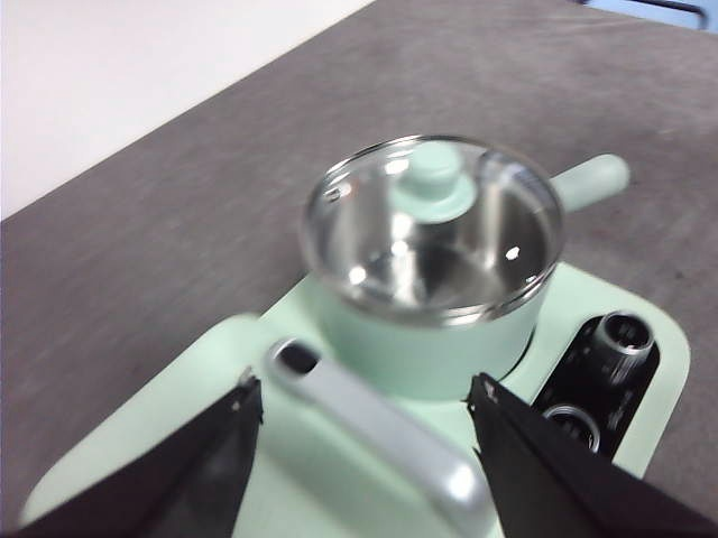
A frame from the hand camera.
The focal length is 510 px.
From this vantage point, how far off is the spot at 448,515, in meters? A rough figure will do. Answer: Approximately 0.24 m.
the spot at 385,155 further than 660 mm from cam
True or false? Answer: False
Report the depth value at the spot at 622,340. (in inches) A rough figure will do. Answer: Somewhere near 13 in.
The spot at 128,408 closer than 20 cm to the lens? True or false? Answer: False
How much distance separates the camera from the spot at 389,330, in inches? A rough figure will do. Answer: 11 in.
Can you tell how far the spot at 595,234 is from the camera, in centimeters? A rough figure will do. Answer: 48 cm, roughly.
